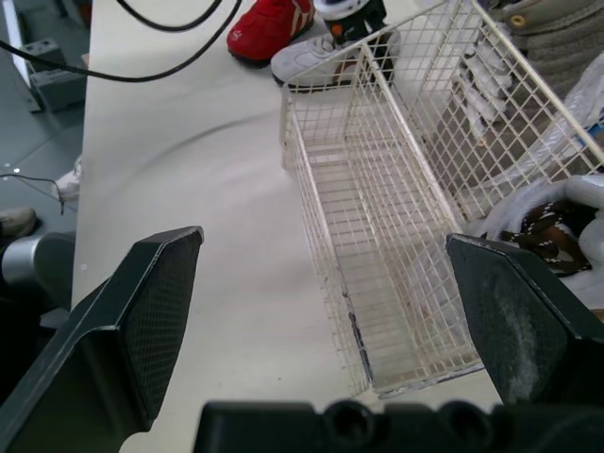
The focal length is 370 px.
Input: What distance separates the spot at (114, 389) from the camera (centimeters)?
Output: 6.3
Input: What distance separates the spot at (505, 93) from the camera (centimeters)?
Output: 26.1
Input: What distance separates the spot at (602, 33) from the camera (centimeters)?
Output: 21.4
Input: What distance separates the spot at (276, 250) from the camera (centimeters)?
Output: 34.5
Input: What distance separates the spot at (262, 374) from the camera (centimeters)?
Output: 29.1
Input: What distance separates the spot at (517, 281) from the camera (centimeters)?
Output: 7.1
